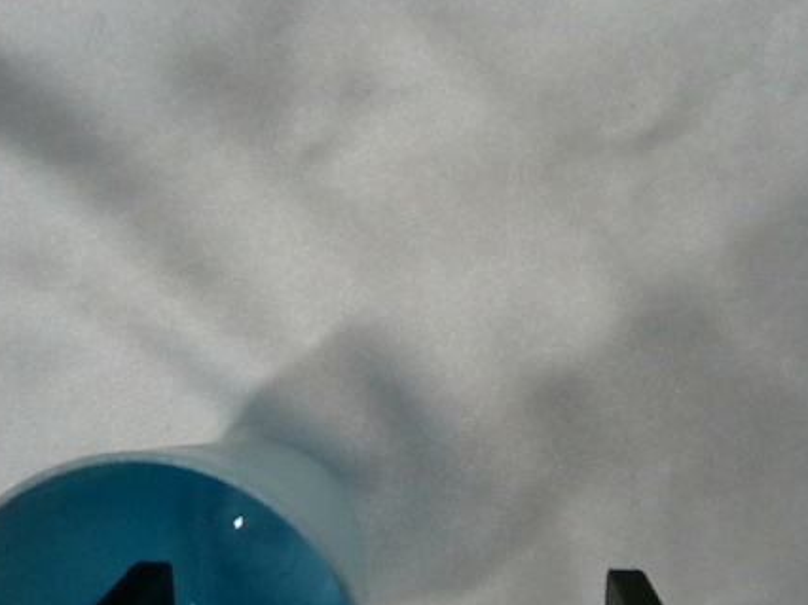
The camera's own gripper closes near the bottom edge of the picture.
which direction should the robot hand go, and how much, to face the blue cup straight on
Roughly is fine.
0.04 m left, 0.00 m up
